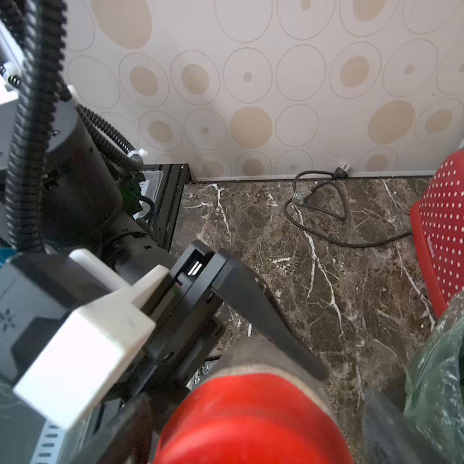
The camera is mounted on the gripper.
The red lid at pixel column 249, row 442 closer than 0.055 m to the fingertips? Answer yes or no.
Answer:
Yes
